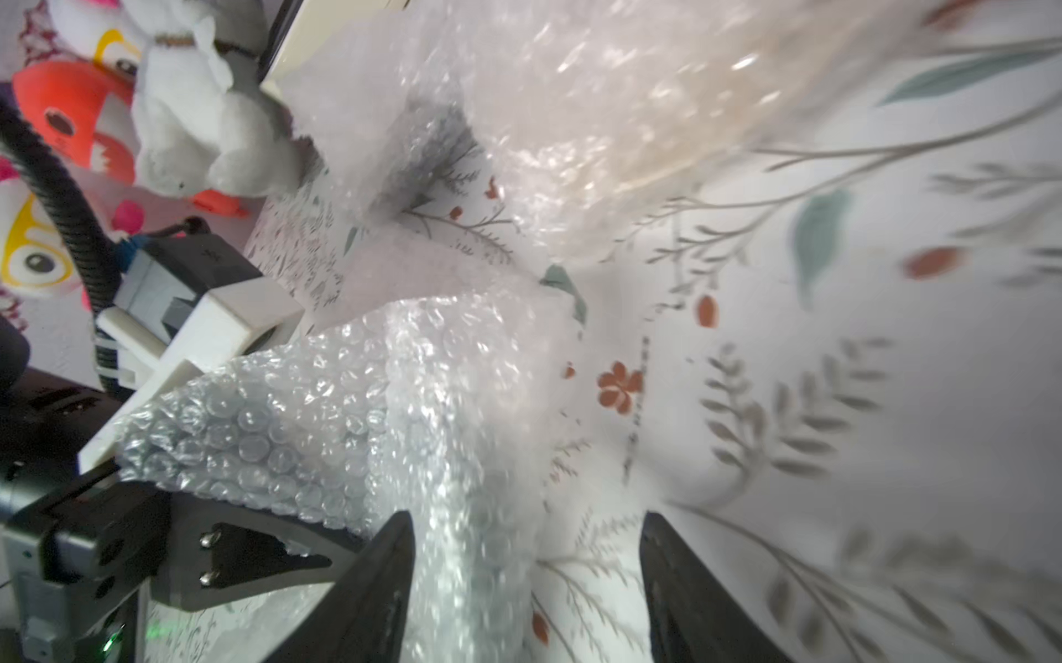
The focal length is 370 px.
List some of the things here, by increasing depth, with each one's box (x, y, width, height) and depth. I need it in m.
clear plastic bag: [279, 2, 188, 219], 0.222 m
white plush toy: [123, 0, 178, 197], 0.362 m

